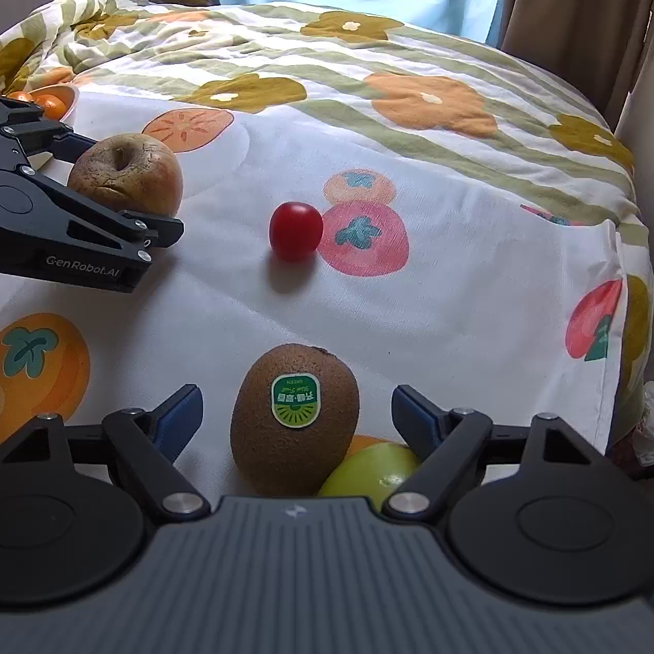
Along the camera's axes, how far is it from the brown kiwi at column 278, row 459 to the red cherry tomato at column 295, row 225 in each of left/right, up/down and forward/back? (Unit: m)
right by 0.007 meters, up by 0.098 meters, forward by 0.076 meters

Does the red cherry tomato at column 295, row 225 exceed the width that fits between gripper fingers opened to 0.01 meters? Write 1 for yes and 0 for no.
1

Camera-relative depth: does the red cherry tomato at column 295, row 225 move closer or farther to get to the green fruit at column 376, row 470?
closer

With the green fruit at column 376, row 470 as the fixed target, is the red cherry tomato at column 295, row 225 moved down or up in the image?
down

